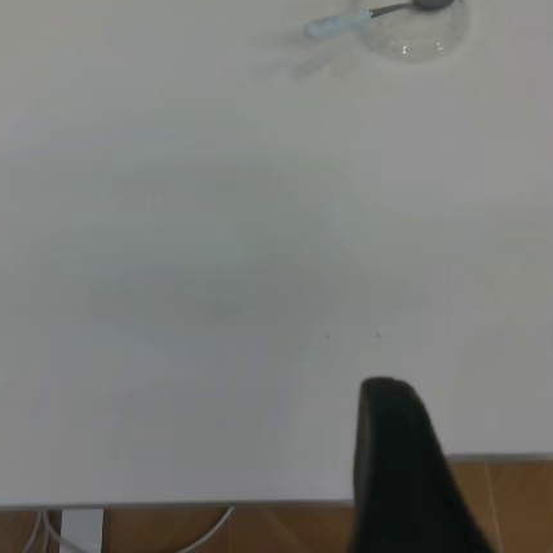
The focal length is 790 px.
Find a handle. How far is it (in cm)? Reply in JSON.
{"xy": [332, 26], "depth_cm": 59.5}
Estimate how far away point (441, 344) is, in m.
0.49
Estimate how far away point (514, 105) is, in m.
0.57
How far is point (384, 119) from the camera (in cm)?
56.2
